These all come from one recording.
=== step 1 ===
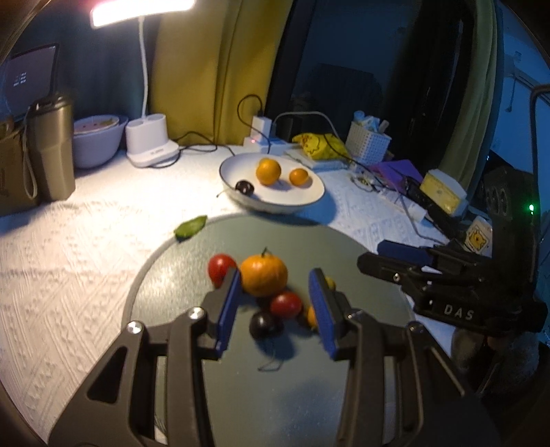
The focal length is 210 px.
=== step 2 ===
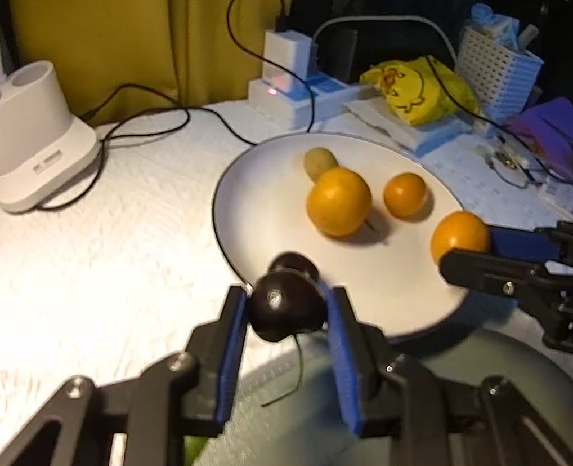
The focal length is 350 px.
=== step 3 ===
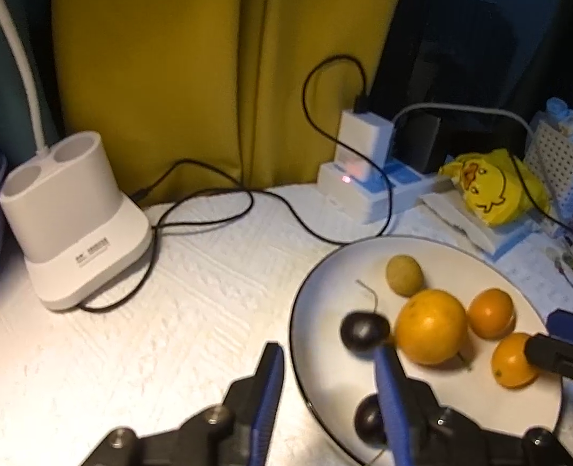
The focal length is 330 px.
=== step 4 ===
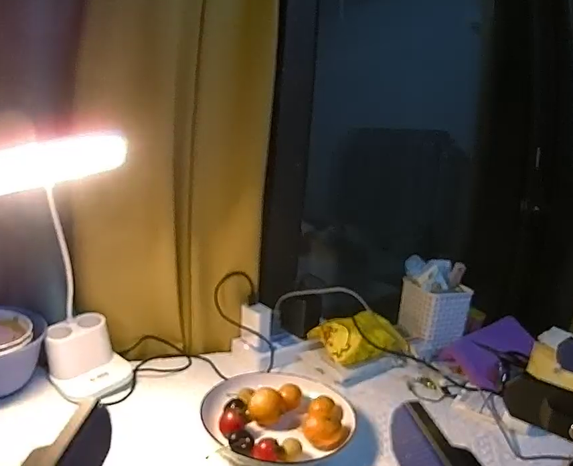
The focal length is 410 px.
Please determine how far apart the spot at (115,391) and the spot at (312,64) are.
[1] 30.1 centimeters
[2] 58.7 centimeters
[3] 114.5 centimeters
[2]

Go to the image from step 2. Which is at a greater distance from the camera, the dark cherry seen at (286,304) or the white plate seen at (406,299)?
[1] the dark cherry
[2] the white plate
[2]

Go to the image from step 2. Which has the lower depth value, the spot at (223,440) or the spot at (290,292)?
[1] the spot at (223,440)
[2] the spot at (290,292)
[2]

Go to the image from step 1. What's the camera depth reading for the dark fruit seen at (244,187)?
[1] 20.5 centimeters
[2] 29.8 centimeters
[2]

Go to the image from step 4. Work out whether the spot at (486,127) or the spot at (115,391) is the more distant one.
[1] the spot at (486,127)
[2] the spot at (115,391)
[1]

